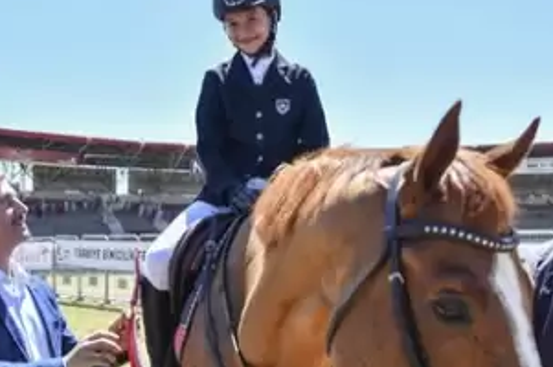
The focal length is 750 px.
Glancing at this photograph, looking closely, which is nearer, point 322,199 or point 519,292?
point 519,292

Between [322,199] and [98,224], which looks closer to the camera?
[322,199]

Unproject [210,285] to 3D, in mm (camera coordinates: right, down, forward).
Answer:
(-279, 432, 3154)

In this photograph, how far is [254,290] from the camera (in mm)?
2609

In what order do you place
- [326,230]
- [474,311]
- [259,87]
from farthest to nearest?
[259,87] → [326,230] → [474,311]

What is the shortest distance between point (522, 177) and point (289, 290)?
55.3 meters

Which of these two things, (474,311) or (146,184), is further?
(146,184)

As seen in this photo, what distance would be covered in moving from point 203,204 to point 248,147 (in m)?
0.37

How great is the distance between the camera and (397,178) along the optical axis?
2069mm

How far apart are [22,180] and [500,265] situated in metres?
56.2

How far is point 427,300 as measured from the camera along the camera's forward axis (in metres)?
1.88

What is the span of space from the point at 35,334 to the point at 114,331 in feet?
1.05

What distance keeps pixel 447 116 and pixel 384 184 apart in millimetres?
290

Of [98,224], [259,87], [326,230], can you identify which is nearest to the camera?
[326,230]

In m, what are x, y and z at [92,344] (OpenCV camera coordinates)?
(-0.66, 0.58, 2.69)

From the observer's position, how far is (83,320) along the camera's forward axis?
15345mm

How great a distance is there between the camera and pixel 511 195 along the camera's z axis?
2.05 meters

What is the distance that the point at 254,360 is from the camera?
2657 mm

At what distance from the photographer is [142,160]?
5884 cm

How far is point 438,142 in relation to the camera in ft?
6.41

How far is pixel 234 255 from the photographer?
3055 millimetres

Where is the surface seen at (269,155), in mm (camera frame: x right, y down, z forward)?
(-35, -140, 3816)

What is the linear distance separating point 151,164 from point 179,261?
56.5 meters
